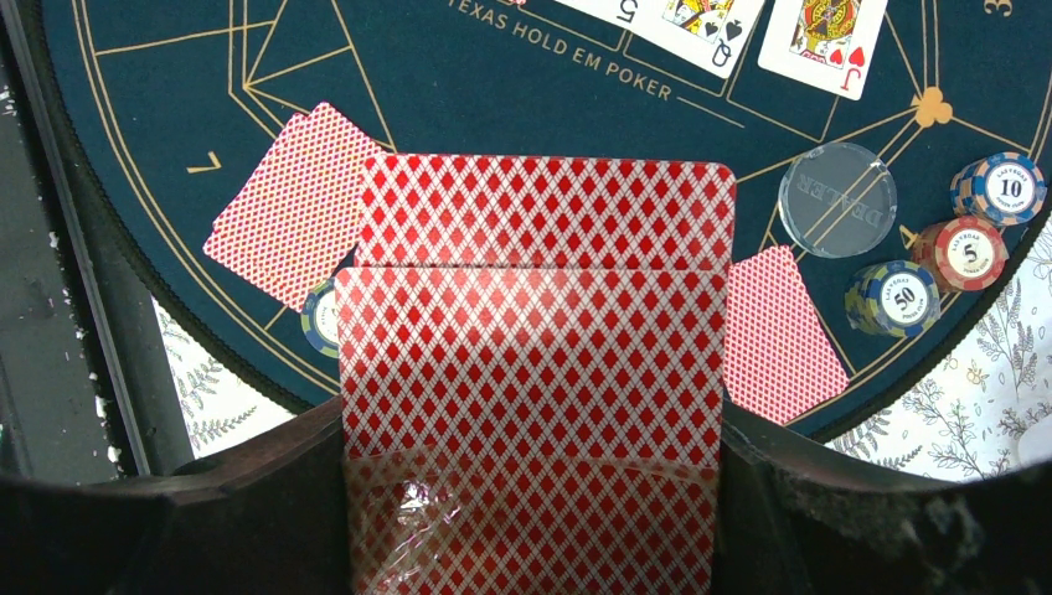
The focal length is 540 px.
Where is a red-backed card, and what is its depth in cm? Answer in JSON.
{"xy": [542, 211], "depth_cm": 8.9}
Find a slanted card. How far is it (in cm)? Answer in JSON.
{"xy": [820, 42], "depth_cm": 30.1}
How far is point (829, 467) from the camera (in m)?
0.07
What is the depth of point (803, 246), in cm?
29.5
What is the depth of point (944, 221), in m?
0.30
